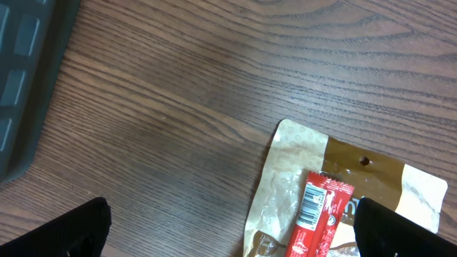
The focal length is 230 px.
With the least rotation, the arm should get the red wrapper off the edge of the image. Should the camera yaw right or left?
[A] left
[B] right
A
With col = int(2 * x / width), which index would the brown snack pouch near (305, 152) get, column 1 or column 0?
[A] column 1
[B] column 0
A
